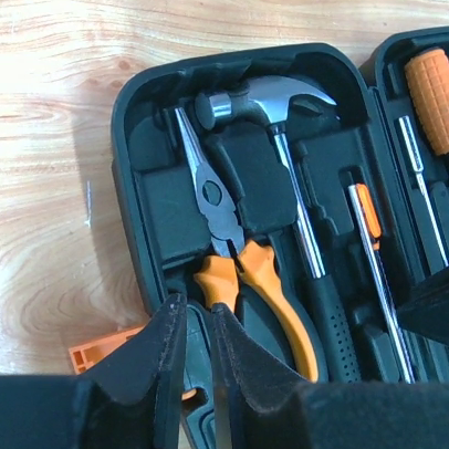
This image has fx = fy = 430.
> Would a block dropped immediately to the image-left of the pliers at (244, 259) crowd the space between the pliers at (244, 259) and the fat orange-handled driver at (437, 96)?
no
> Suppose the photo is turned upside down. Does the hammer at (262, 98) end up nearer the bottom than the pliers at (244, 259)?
yes
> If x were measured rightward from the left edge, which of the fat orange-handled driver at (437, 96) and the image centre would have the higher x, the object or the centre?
the object
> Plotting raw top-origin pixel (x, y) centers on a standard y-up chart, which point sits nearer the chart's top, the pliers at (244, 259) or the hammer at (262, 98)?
the pliers
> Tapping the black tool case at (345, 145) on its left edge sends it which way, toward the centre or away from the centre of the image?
away from the centre
